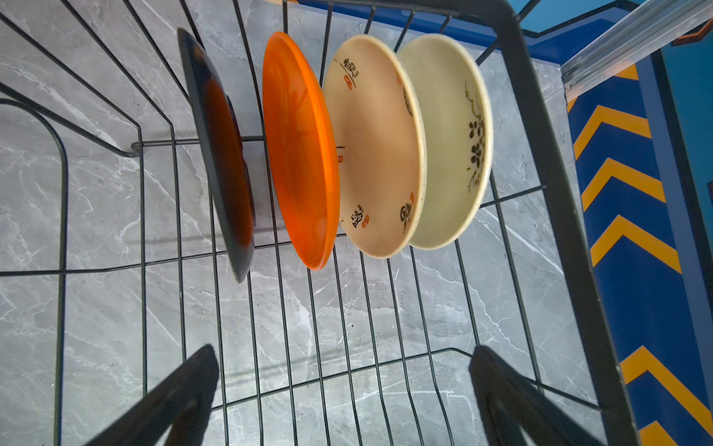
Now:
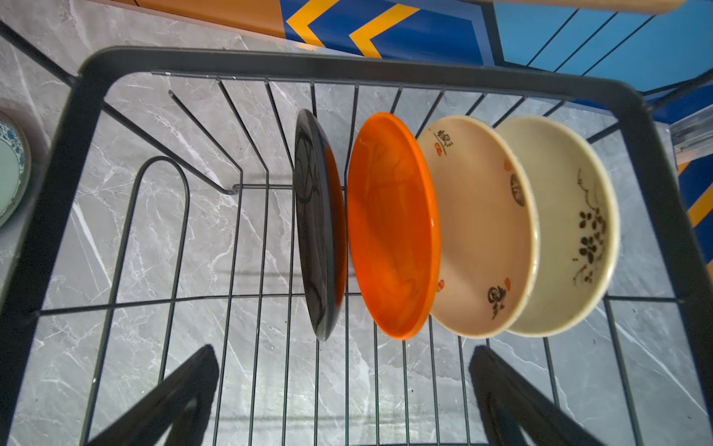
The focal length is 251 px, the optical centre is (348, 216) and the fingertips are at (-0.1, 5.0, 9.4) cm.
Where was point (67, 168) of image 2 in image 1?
out of view
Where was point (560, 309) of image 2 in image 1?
[459, 214]
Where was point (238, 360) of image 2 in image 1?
[166, 330]
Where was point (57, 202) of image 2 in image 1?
out of view
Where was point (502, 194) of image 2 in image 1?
[400, 112]
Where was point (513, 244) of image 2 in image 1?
[412, 158]
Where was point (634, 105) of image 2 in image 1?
[508, 18]
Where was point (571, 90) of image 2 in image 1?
[455, 4]
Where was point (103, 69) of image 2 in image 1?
out of view
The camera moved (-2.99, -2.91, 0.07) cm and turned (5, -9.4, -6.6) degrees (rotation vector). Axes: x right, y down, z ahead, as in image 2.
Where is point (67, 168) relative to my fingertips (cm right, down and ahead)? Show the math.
In image 1: out of view, so can't triangulate
Estimated depth ≈ 11.4 cm
Right of the camera ≈ -12.8 cm
Down from the camera ≈ -2.0 cm
From the fingertips = (right, down, depth) − fingertips = (-12.8, -2.0, 11.4) − (-0.1, 5.0, 9.4) = (-12.7, -7.0, 2.0) cm
If I closed now, would that point be between the fingertips? no
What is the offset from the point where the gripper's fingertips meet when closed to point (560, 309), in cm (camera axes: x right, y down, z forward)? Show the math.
In image 1: (459, 214)
Lens distortion: small, but non-square pixels can throw off triangulation
Estimated depth ≈ 15.0 cm
Right of the camera ≈ 12.8 cm
Down from the camera ≈ 5.2 cm
From the fingertips = (right, down, depth) − fingertips = (12.8, 5.2, 15.0) − (-0.1, 5.0, 9.4) = (12.9, 0.2, 5.6) cm
If I closed now, would that point be between the fingertips? no
